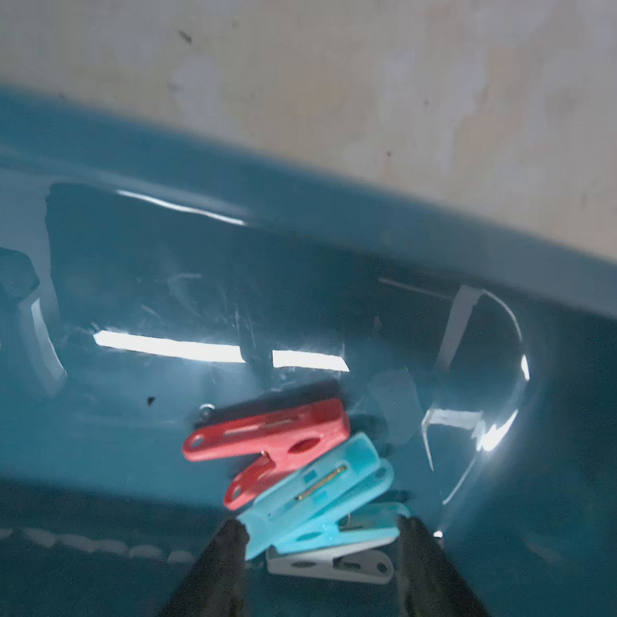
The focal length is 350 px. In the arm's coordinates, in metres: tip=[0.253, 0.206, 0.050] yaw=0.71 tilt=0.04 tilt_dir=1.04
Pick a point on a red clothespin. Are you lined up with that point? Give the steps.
Red clothespin: at (298, 433)
Spot straight below the gripper: (324, 448)
Gap right in the picture: about -0.008 m
Gap up in the picture: about 0.006 m
Picture right, in the arm's axes = (cos(yaw), sin(yaw)) = (cos(0.71), sin(0.71)) = (0.758, 0.652)
Picture up, in the arm's axes = (-sin(yaw), cos(yaw)) = (-0.652, 0.758)
Move = gap right * picture right + gap up * picture up = -0.008 * (0.758, 0.652) + 0.006 * (-0.652, 0.758) = (-0.010, -0.001) m
Target = tip + move = (0.253, 0.206) + (-0.010, -0.001) = (0.243, 0.205) m
Length of the move = sqrt((-0.010)^2 + (-0.001)^2) = 0.010 m
Lined up (within 0.02 m)? 0.010 < 0.02, so yes
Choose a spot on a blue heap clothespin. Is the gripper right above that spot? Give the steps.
Blue heap clothespin: at (305, 504)
Spot straight below the gripper: (324, 448)
Gap right in the picture: about -0.006 m
Gap up in the picture: about -0.022 m
Picture right, in the arm's axes = (cos(yaw), sin(yaw)) = (cos(0.71), sin(0.71)) = (0.758, 0.652)
Picture up, in the arm's axes = (-sin(yaw), cos(yaw)) = (-0.652, 0.758)
Move = gap right * picture right + gap up * picture up = -0.006 * (0.758, 0.652) + (-0.022) * (-0.652, 0.758) = (0.010, -0.021) m
Target = tip + move = (0.253, 0.206) + (0.010, -0.021) = (0.263, 0.185) m
Length of the move = sqrt(0.010^2 + (-0.021)^2) = 0.023 m
Lined up (within 0.02 m)? 0.023 >= 0.02, so no
